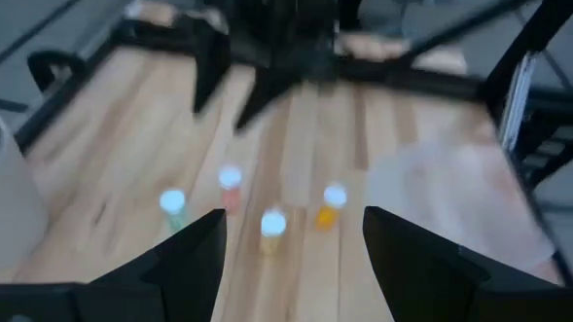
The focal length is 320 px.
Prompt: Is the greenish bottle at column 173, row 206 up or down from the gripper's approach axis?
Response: It's down.

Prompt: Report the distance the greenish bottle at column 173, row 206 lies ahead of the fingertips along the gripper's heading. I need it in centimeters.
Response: Close to 20.6 cm.

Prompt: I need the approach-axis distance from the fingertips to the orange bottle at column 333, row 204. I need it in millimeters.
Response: About 227 mm along the axis.

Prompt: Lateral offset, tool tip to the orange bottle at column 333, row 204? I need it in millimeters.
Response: About 67 mm to the right, I think.

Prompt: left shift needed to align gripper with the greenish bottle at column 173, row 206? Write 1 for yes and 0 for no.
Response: 1

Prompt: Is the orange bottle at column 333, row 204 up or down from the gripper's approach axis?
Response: It's down in the gripper's frame.

